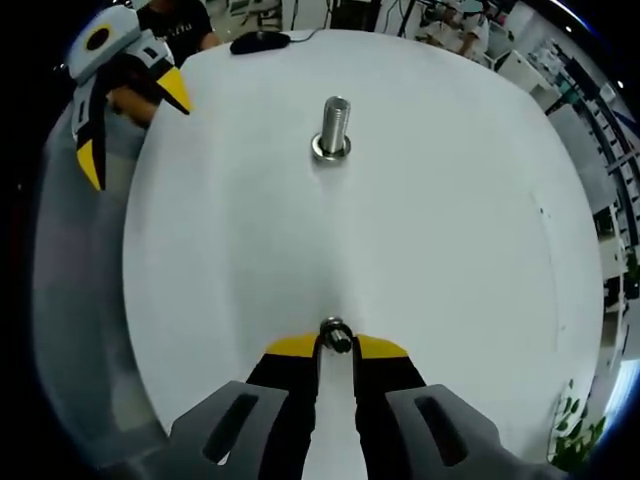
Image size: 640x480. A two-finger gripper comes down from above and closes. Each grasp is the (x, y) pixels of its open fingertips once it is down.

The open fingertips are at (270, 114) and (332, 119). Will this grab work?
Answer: No

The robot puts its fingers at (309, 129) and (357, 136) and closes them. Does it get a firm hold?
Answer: Yes

